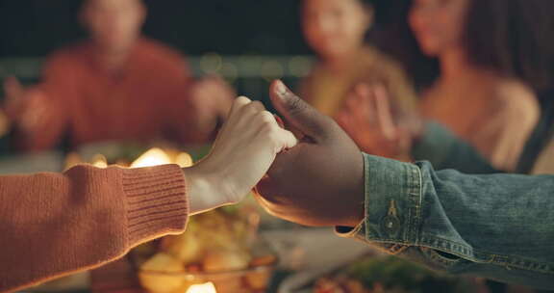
| est. distance the ribbed knit cuff seen at x=155, y=202 to the denim cuff seen at x=390, y=205 | 28 cm |
| Euclidean distance pixel x=88, y=201 to pixel x=412, y=235 | 39 cm |
| estimated depth of pixel x=548, y=240 | 106 cm |
| distance camera to the denim cuff seen at x=390, y=205 | 105 cm |
| line length pixel x=548, y=240 to pixel x=303, y=160 | 32 cm |
